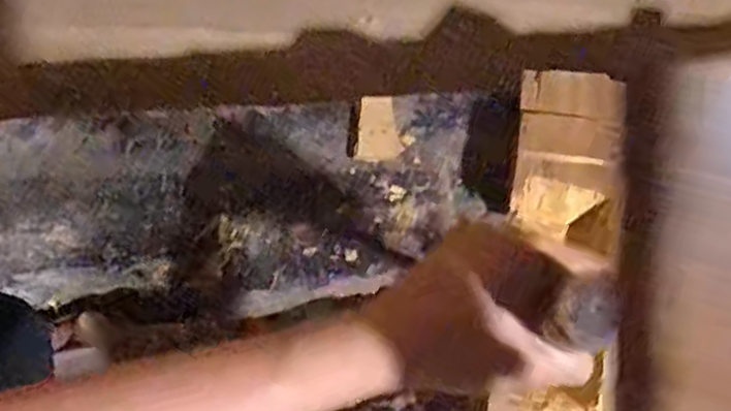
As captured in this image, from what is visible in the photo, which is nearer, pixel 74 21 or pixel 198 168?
pixel 198 168

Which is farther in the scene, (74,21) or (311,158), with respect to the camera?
(74,21)

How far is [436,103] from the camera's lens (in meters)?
0.630

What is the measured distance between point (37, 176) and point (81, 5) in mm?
403

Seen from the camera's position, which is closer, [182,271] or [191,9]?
[182,271]

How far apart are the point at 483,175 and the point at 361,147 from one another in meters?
0.104

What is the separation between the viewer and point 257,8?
1.015m

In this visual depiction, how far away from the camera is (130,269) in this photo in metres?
0.607

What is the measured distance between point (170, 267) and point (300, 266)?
0.108m

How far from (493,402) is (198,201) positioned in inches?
11.14

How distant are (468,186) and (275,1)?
51.8 cm

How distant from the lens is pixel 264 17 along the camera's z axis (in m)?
1.019

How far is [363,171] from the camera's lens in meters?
0.616

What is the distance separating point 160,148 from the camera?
62.5 centimetres

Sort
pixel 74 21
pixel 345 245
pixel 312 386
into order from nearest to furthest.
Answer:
pixel 312 386, pixel 345 245, pixel 74 21

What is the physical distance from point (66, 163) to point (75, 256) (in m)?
0.080

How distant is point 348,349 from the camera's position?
0.309m

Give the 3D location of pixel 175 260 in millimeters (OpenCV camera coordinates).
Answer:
(-156, 45, 609)

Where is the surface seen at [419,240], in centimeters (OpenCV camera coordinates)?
(4.3, 2.8, 59.3)

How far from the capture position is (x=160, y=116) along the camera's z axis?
0.633 m

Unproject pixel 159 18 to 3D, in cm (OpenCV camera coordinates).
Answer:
(-27.3, -24.8, 98.6)

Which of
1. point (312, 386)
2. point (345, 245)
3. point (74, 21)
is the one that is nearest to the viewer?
point (312, 386)

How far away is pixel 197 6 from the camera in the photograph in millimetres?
993
